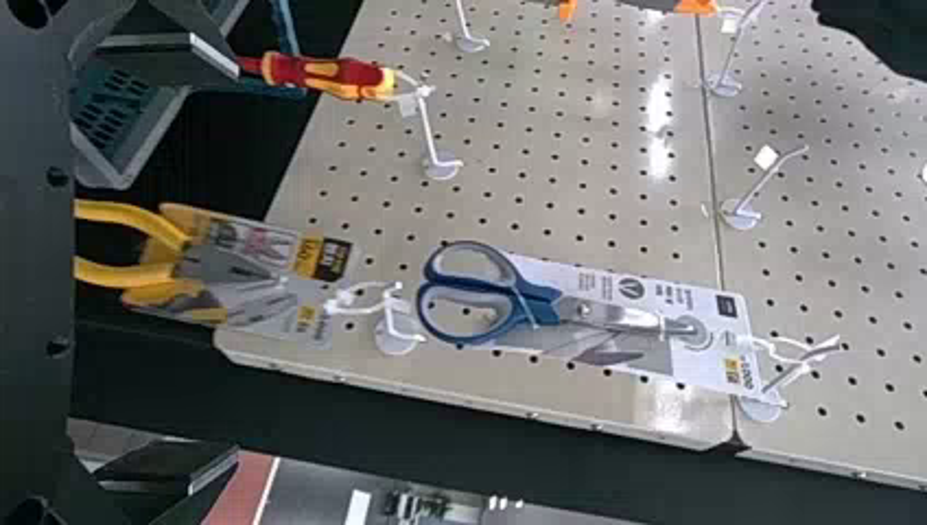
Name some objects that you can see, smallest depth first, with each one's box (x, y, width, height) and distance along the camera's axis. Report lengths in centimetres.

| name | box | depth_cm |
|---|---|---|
| blue scissors | [418, 241, 279, 105] | 29.0 |
| yellow pliers | [74, 199, 199, 103] | 29.6 |
| white pegboard hook | [737, 335, 105, 87] | 30.0 |
| white pegboard hook | [324, 282, 102, 72] | 35.9 |
| orange handled tool | [238, 52, 158, 49] | 36.3 |
| white pegboard hook | [385, 70, 79, 109] | 43.9 |
| white pegboard hook | [719, 144, 90, 86] | 44.0 |
| white pegboard hook | [448, 0, 42, 52] | 52.9 |

